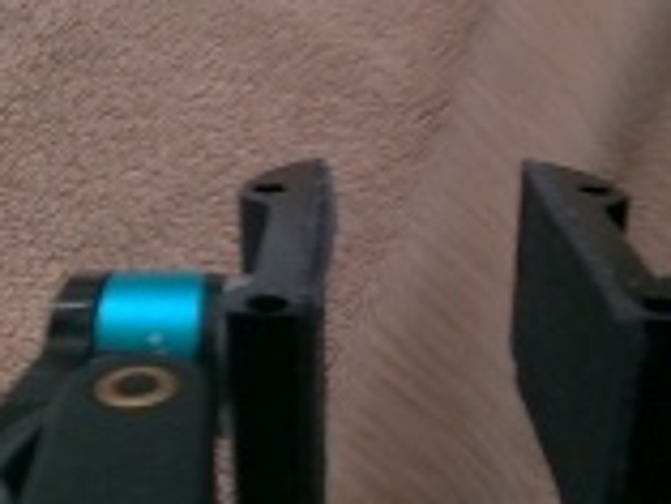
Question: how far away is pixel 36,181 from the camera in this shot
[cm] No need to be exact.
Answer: Its depth is about 19 centimeters.

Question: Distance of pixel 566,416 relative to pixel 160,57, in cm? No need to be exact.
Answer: Somewhere around 14 centimeters.

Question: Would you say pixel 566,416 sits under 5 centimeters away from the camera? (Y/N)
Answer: N

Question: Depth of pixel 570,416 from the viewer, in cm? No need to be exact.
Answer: The depth is 9 centimeters.

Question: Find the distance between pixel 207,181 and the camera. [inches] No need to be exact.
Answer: The camera is 8 inches from pixel 207,181.

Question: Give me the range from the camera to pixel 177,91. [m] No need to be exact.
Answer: Around 0.20 meters.

